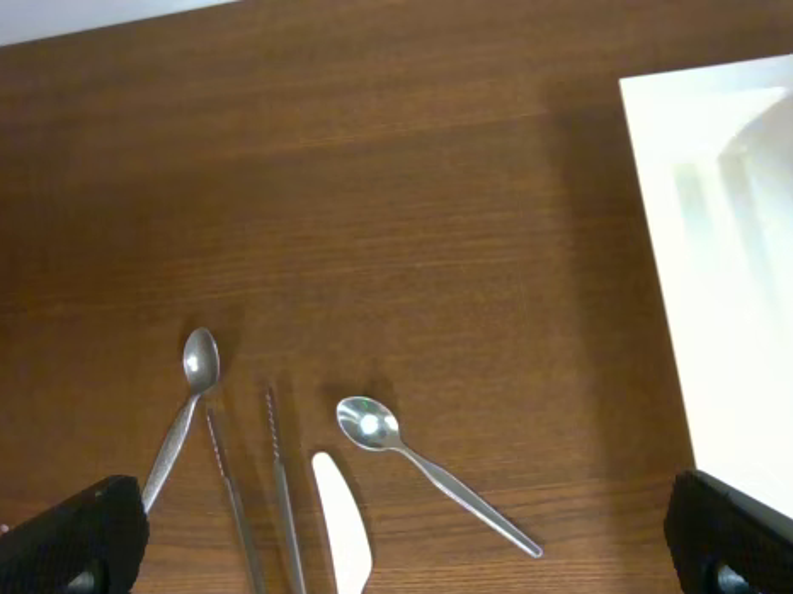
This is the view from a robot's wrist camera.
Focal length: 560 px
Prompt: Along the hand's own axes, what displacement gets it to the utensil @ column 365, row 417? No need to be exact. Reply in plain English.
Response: Shift 3 centimeters to the left, 13 centimeters down and 20 centimeters forward.

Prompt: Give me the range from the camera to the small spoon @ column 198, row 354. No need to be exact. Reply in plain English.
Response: 35 centimeters from the camera.

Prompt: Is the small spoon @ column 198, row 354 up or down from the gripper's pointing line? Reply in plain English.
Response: It's down in the gripper's frame.

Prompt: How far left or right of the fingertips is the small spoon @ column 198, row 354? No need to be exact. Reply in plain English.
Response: About 14 centimeters to the left, I think.

